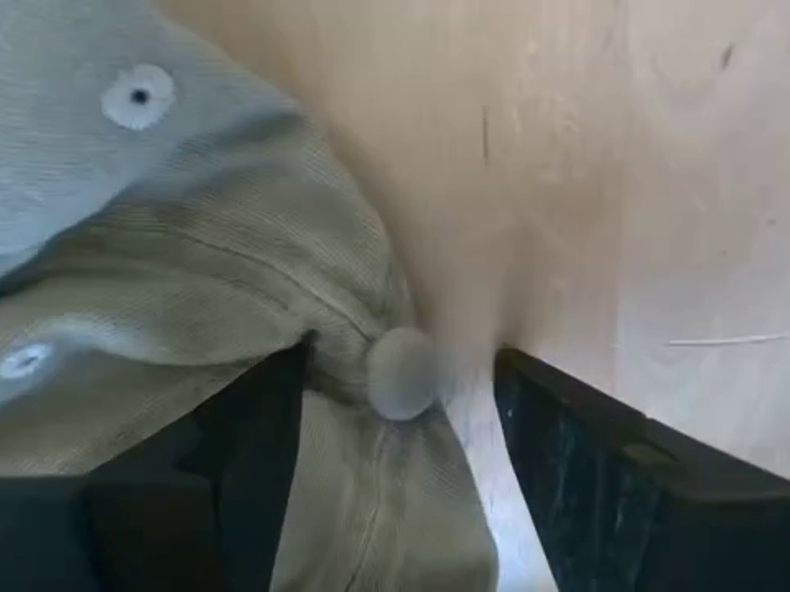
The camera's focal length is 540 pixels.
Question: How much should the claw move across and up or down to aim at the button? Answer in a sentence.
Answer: Shift 0.2 cm to the left and 1.0 cm up.

